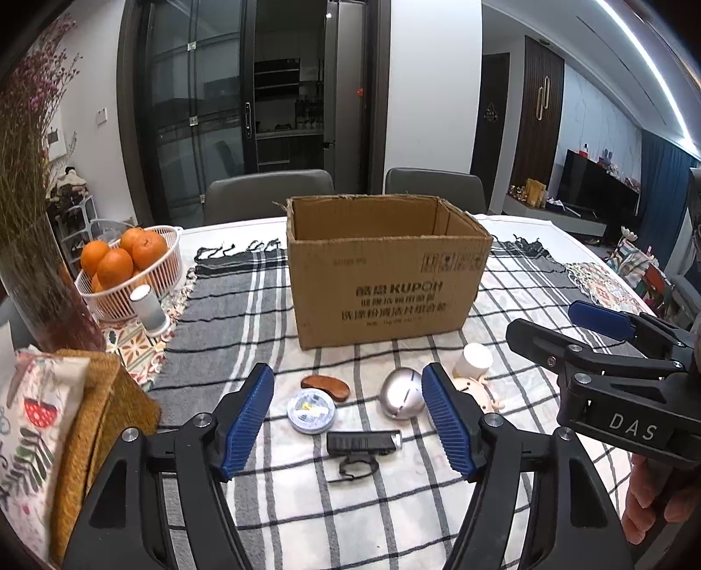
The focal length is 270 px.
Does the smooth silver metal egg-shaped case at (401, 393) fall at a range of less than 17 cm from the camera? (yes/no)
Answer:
no
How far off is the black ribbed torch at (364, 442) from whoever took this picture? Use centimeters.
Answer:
22.1 cm or so.
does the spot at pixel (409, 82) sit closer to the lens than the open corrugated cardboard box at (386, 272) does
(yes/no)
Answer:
no
